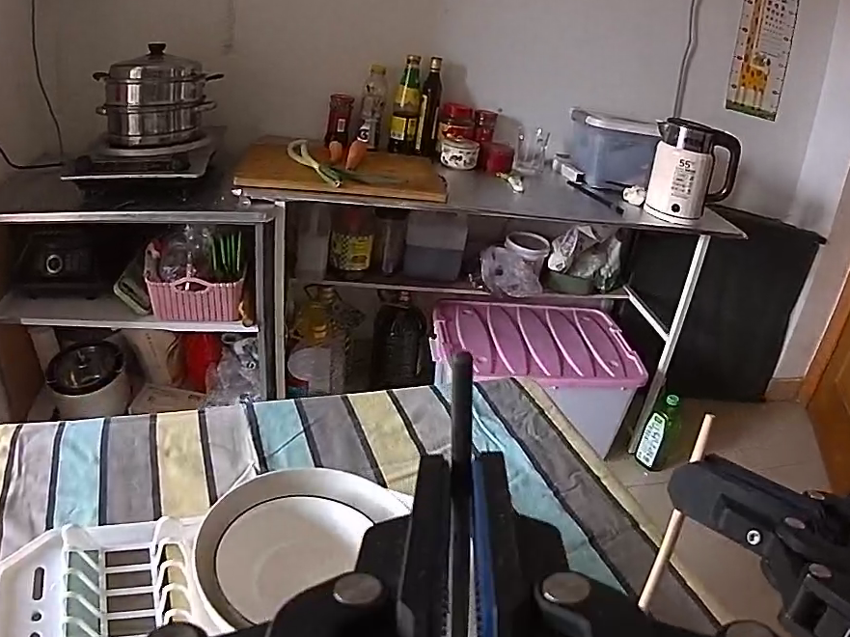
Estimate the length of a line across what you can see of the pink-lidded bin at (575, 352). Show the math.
Physical span ≈ 57.2 cm
Edges: (435, 308), (631, 397)
Apparent span = sqrt((631 - 435)^2 + (397 - 308)^2) = 215 px
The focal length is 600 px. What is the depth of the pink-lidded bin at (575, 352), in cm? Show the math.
Distance = focal length * physical span / apparent span = 600 * 57.2 / 215 = 159.6 cm
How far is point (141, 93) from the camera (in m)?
1.071
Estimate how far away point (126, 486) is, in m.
0.456
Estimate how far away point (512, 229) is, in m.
1.727
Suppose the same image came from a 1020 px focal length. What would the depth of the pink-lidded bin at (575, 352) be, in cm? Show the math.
Distance = focal length * physical span / apparent span = 1020 * 57.2 / 215 = 271.4 cm
